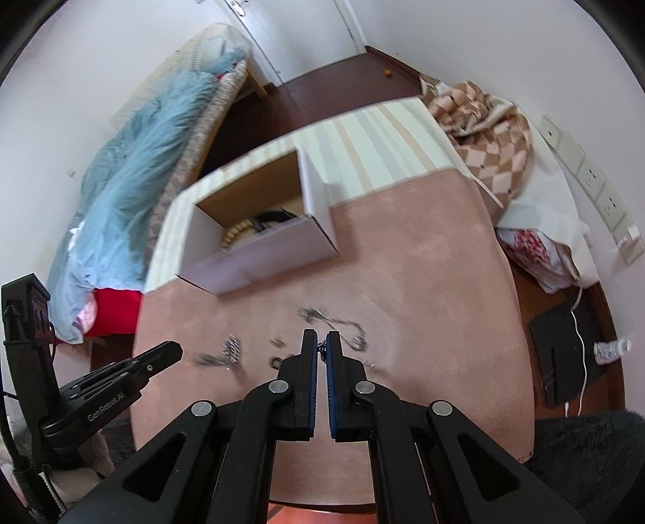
- The point at <447, 410> or the checked blanket @ <484, 121>, farther from camera?
= checked blanket @ <484, 121>
- What depth does the camera see the point at <332, 195> at, in inches? Number only.
= 12.1
- Tell me the distance between the camera and the point at <190, 328>. Give it in inches. Number only.
= 12.4
